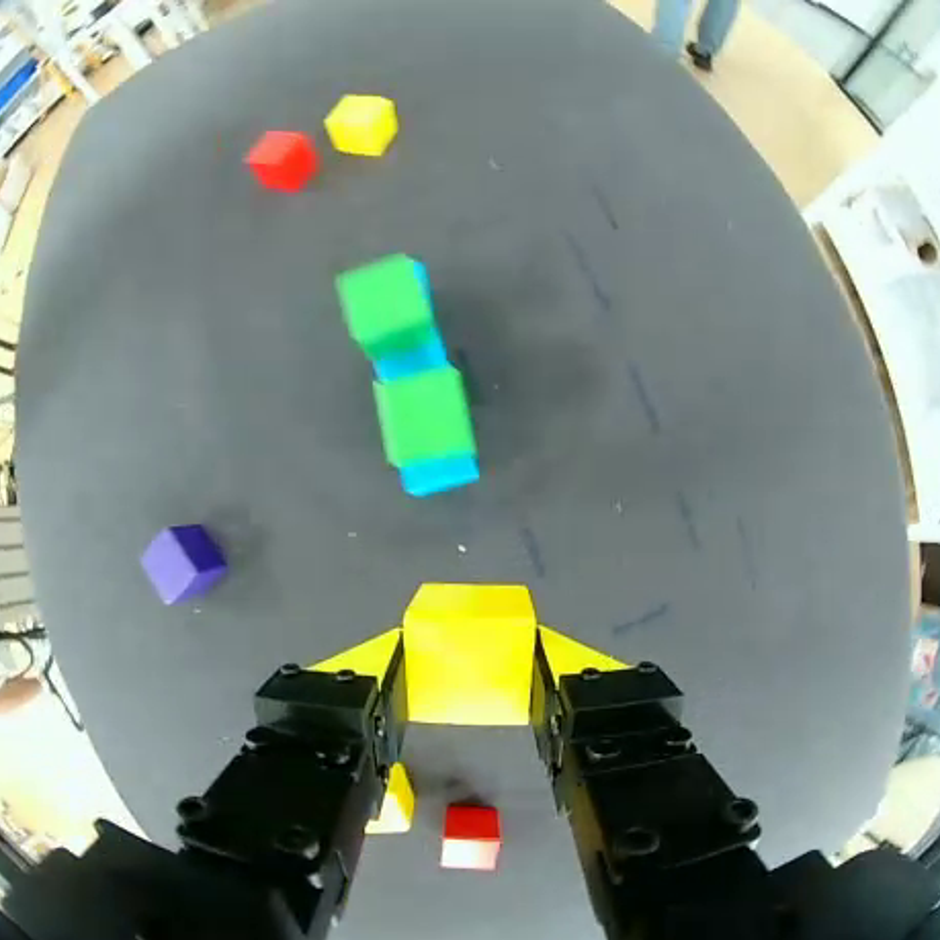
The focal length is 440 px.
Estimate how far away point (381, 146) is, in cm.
21.3
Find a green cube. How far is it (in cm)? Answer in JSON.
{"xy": [422, 410], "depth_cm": 15.0}
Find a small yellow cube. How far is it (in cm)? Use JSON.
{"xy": [363, 121], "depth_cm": 18.9}
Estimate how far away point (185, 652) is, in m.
0.20
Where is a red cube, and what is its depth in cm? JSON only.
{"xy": [281, 158], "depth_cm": 18.5}
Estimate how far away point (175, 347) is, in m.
0.21
